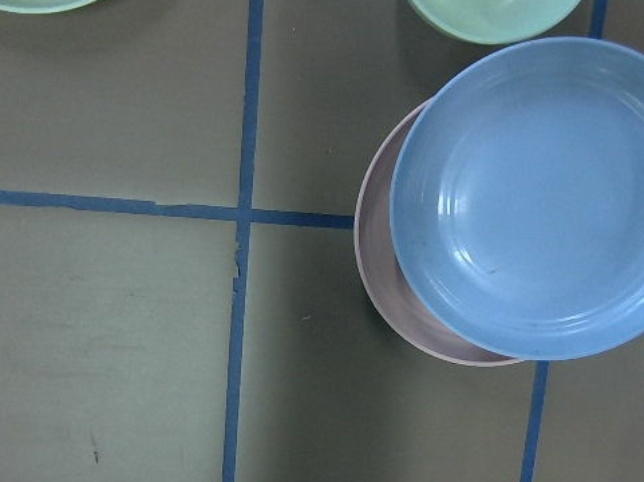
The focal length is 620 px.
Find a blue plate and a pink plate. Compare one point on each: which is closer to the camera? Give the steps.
Blue plate: pixel (556, 174), depth ≈ 39.0 cm
Pink plate: pixel (398, 305), depth ≈ 46.2 cm
Compare the depths: 39.0 < 46.2
Answer: blue plate
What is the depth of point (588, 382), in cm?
49.9
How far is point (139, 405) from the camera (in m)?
0.482
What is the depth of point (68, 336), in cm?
46.9
